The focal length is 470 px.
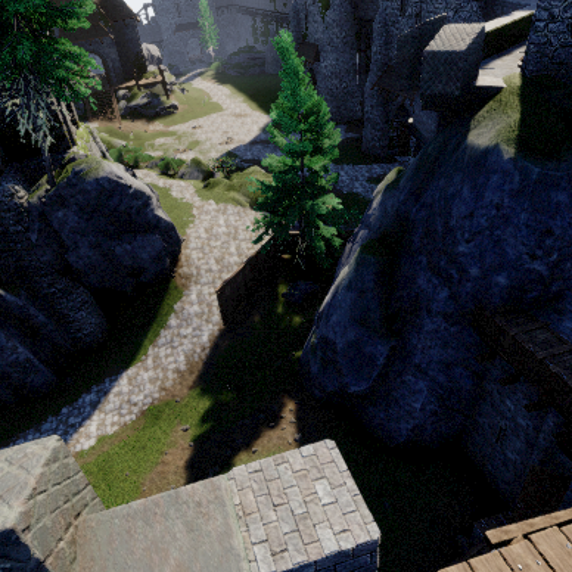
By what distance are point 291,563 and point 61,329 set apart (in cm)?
2236

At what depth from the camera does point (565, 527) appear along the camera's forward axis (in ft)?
14.1

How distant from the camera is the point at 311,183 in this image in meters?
22.9

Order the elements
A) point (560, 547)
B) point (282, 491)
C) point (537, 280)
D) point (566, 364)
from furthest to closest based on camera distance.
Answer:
point (537, 280) → point (566, 364) → point (560, 547) → point (282, 491)

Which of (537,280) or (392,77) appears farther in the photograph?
(392,77)

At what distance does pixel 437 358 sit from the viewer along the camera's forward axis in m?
15.2

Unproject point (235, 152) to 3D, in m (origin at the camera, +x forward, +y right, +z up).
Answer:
(44.72, -4.78, 11.92)

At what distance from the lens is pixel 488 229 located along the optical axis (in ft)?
45.0

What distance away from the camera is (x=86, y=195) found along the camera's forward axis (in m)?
19.5

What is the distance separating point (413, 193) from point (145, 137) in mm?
41501

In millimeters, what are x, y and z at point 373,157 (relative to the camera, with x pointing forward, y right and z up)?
(40801, 7078, 10319)

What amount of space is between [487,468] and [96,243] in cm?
1783

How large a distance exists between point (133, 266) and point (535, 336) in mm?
17154

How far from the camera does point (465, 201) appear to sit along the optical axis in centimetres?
1449

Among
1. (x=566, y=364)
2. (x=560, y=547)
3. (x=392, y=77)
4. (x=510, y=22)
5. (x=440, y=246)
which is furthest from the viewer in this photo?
(x=392, y=77)

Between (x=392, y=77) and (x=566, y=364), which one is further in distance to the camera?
(x=392, y=77)

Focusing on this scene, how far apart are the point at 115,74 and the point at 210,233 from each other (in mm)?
40065

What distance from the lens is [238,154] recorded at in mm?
44269

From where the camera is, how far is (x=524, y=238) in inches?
517

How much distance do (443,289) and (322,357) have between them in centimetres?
565

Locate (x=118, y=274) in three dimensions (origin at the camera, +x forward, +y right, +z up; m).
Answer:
(22.73, -8.17, 0.45)

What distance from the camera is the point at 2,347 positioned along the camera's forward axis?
1888 centimetres

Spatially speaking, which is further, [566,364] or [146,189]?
[146,189]
